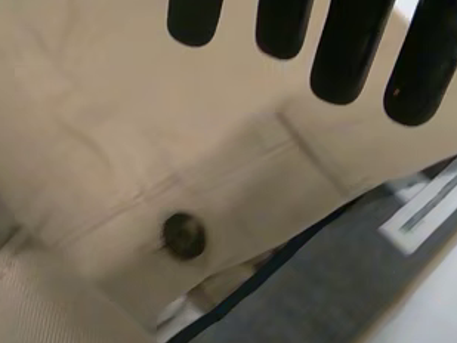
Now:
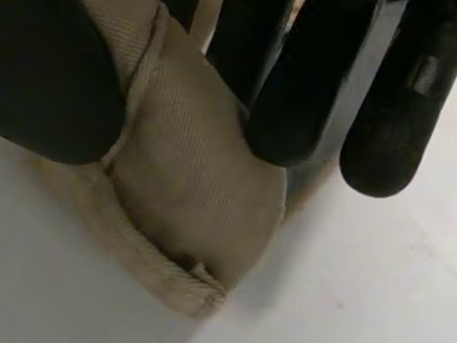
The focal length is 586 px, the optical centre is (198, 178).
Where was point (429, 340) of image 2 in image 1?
out of view
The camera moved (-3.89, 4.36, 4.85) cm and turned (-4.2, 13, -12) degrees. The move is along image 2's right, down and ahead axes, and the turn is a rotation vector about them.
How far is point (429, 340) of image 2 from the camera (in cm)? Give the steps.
In image 1: out of view, so can't triangulate
Estimated depth ≈ 17.4 cm
